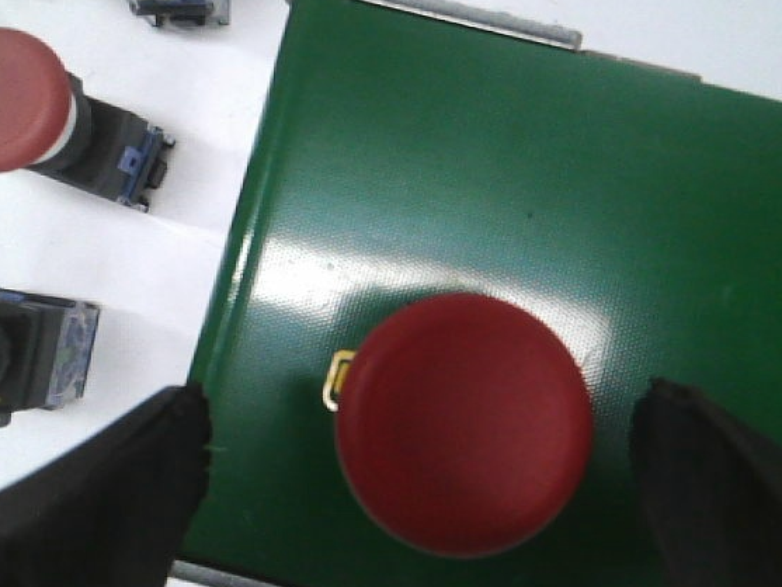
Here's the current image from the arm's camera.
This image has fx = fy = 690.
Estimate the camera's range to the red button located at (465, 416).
approx. 131mm
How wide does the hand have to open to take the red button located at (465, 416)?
approx. 49mm
